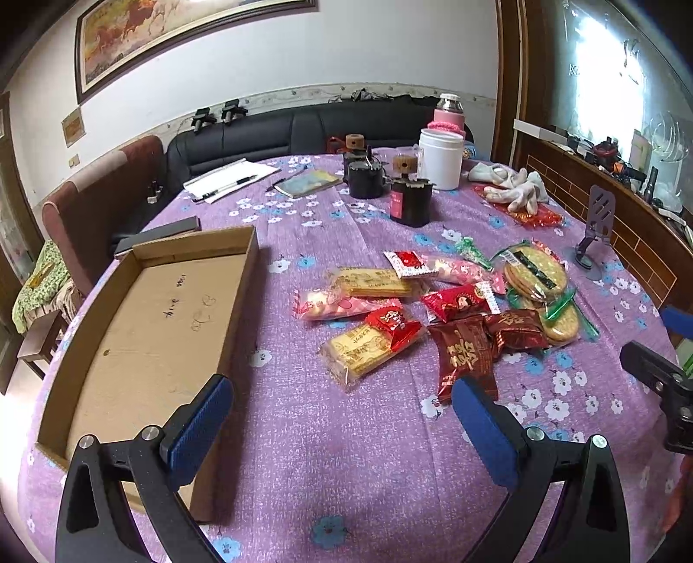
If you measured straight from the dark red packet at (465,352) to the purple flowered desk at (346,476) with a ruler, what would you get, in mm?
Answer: 122 mm.
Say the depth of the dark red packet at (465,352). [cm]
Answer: 18.2 cm.
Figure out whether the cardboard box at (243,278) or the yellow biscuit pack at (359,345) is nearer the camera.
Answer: The yellow biscuit pack.
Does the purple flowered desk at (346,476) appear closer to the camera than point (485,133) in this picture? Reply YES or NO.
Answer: YES.
